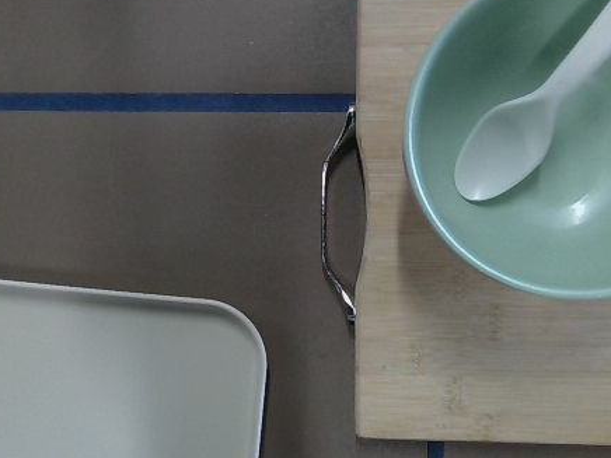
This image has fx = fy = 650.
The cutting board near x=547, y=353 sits 0.326 m from the camera.
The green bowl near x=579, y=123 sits 0.306 m from the camera.
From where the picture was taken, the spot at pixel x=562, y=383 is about 0.325 m away.
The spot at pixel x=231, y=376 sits 0.356 m from the camera.
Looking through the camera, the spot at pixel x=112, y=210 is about 0.366 m away.
